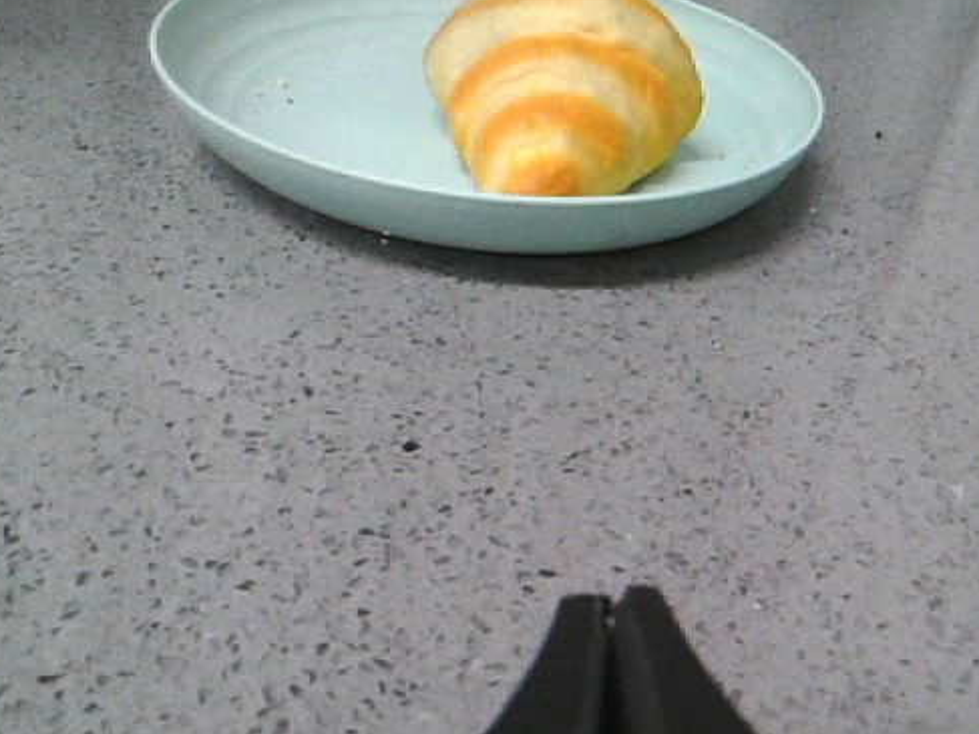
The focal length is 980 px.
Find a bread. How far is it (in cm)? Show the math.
Pixel: (563, 81)
Endpoints: (453, 135), (680, 37)
Size in the image = √((680 - 453)² + (135 - 37)²) = 247 px
True size ≈ 7.4 cm
Distance from the camera = focal length × true size / size in the image = 980 × 7.4 / 247 = 29.4 cm
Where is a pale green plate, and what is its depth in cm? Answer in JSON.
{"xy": [290, 57], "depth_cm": 33.8}
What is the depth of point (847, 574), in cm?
18.8
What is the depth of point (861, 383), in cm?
24.0
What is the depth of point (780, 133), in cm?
32.9
